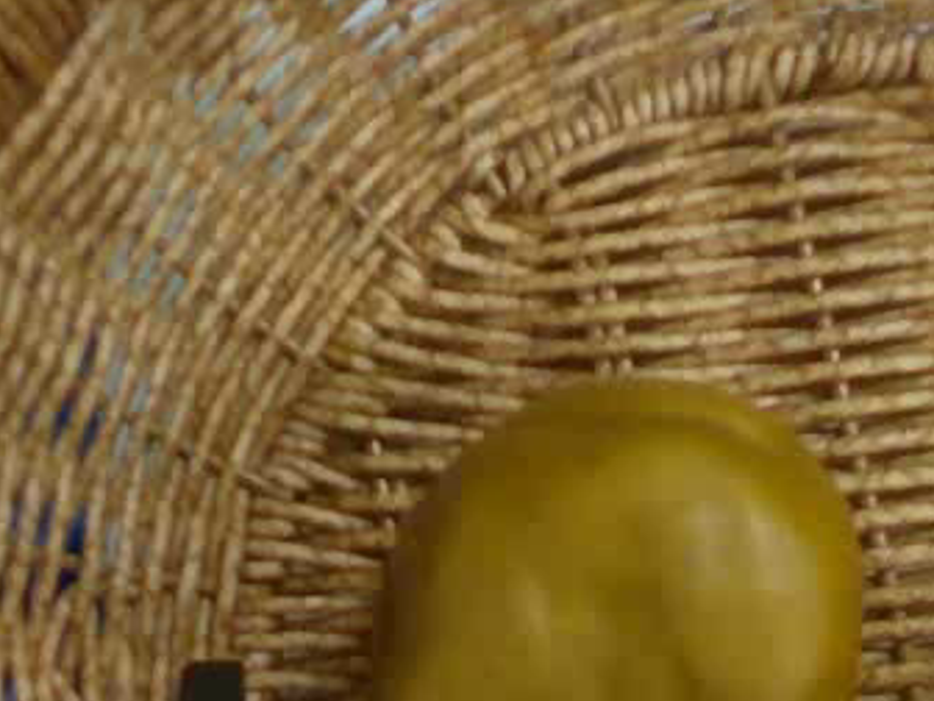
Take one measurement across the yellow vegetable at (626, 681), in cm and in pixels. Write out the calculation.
True size ≈ 5.4 cm
Edges: (377, 684), (858, 680)
Size in the image = √((858 - 377)² + (684 - 680)²) = 481 px
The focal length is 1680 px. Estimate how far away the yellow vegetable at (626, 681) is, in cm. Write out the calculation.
Depth = focal length · true size / size in the image = 1680 · 5.4 / 481 = 18.9 cm
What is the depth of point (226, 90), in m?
0.255
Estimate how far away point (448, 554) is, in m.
0.199
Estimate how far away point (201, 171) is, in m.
0.255
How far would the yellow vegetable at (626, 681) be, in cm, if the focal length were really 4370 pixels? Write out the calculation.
Depth = focal length · true size / size in the image = 4370 · 5.4 / 481 = 49.1 cm
